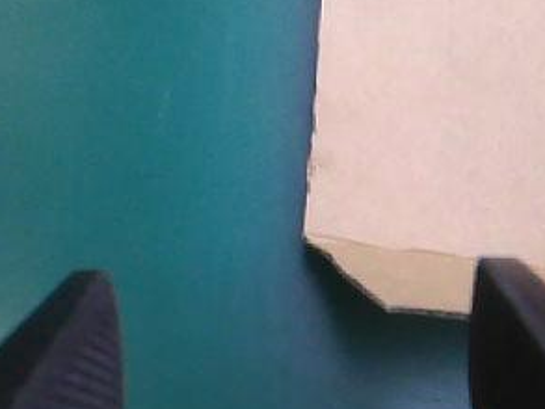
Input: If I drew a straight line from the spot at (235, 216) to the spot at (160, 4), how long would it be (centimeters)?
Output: 8.6
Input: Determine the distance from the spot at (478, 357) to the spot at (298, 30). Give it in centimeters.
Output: 22.4
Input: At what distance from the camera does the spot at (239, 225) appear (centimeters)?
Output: 30.9
